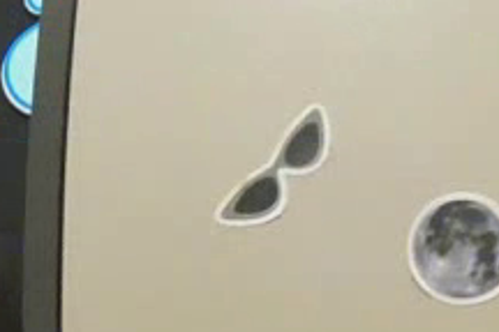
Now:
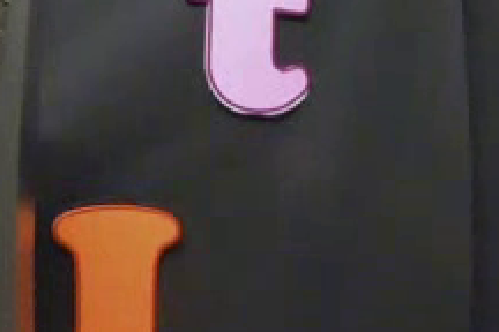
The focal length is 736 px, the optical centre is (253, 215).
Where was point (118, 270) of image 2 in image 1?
out of view
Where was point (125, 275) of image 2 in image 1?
out of view
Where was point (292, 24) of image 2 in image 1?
out of view
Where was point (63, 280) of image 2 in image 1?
out of view
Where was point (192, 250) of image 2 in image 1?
out of view
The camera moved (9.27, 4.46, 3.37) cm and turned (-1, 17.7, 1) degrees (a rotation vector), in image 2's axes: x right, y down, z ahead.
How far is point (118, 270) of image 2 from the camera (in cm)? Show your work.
In image 1: out of view, so can't triangulate
Depth: about 41.5 cm
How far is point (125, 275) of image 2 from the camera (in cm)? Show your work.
In image 1: out of view, so can't triangulate
Depth: about 41.6 cm
